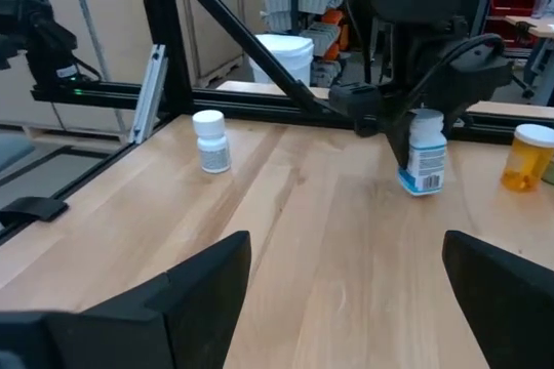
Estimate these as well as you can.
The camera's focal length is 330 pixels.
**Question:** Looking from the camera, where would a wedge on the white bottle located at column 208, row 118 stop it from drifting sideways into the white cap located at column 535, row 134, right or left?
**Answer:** right

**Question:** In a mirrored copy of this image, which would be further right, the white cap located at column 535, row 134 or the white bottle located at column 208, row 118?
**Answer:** the white bottle

